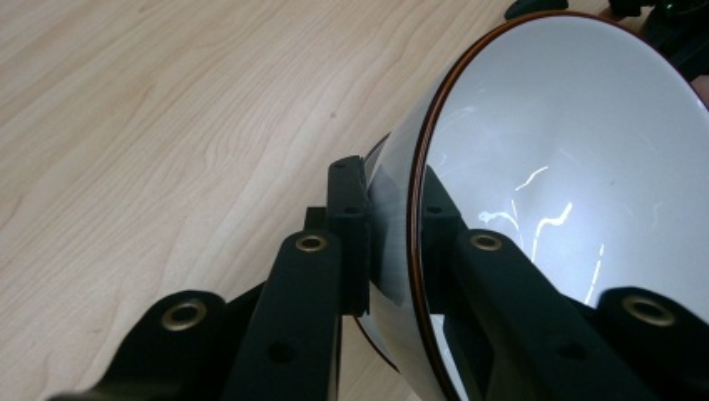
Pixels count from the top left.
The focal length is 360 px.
1. Find the real distance, not the image one, between the point at 318,147 and the bowl at 552,167. Measure in inches.
Around 5.9 inches.
2. What's farther from the viewpoint: the bowl at 552,167 or the point at 318,147?
The point at 318,147, by depth.
3. What's the range from the camera to the point at 174,57? Measure in inches.
I'd estimate 11.0 inches.
4. When you look at this picture and think about how far things are from the camera, which would you say is nearer, the point at 403,164 or the point at 223,39?
The point at 403,164, I think.
5. How far is the point at 86,291 from me, looking through this camera? Measure in inches.
Approximately 8.8 inches.
6. What's the camera's distance to the point at 474,360? Measure in inches.
Roughly 2.7 inches.
7. Please estimate how far the point at 86,291 lies from the point at 403,164. Measure in inches.
They're about 9.2 inches apart.
8. How far is the point at 266,144 from where the picture was taken? Measure in inches.
10.1 inches, roughly.
